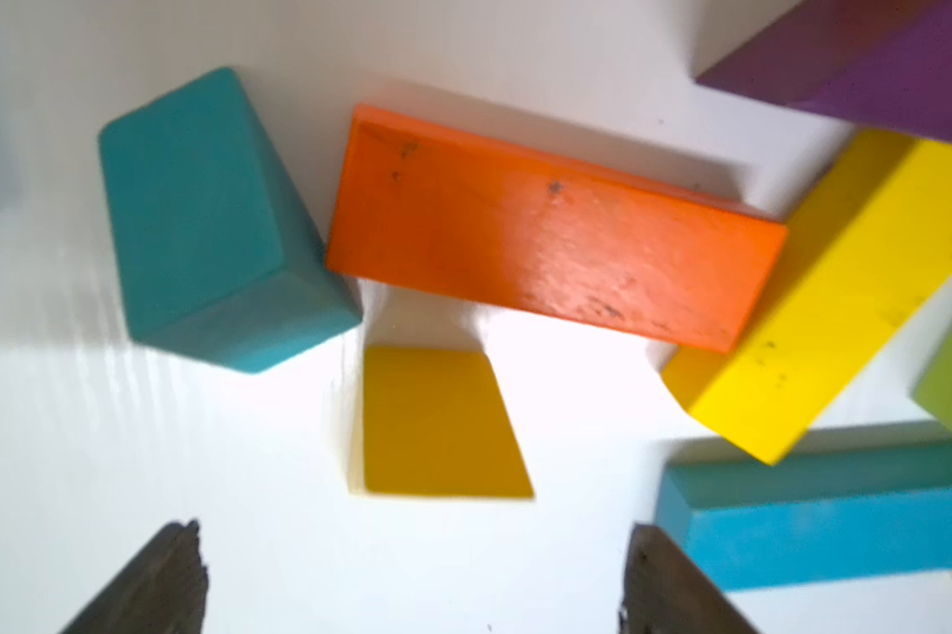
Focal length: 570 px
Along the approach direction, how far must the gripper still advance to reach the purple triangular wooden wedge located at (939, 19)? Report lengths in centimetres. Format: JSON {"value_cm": 2.8}
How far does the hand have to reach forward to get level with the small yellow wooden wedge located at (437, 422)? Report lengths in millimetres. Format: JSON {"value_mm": 20}
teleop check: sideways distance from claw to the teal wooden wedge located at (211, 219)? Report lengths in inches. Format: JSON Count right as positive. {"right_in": -1.3}
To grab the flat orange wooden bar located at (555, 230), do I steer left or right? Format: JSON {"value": "right"}
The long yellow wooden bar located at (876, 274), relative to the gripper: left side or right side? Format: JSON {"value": "right"}
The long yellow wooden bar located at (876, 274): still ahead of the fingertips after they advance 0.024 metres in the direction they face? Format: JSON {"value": true}
